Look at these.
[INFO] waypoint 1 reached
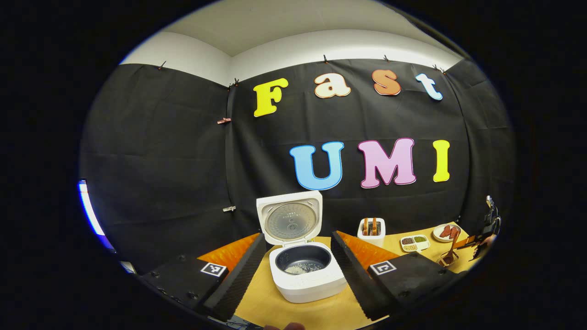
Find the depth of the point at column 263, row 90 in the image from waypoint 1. About 0.933 meters.
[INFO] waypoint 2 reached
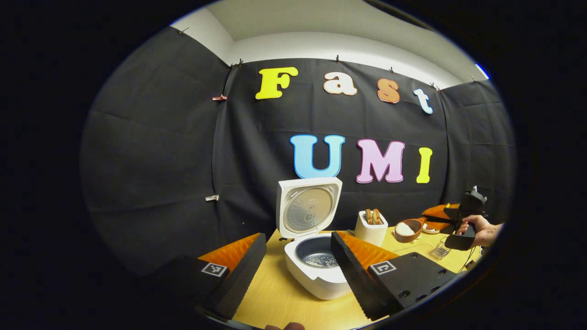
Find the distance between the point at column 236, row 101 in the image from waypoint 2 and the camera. About 0.845 meters.
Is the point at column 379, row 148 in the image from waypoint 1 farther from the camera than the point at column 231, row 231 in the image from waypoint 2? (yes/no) No.
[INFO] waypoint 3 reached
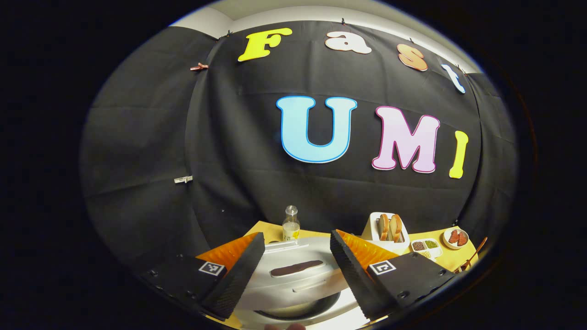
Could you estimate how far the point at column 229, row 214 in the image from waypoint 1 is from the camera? About 0.944 meters.
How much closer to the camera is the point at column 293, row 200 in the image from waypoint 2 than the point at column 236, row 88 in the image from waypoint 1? 0.580 meters.
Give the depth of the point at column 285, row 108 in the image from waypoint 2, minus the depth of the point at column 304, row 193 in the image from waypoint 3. 0.230 meters.
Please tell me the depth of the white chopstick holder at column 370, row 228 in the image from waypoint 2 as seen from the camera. About 0.532 meters.
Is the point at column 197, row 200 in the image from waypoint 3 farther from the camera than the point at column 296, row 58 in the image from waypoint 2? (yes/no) No.
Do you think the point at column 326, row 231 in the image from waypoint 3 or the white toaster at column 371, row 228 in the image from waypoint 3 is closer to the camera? The white toaster at column 371, row 228 in the image from waypoint 3.
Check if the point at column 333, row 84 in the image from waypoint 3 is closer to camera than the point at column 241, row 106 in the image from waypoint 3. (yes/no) Yes.
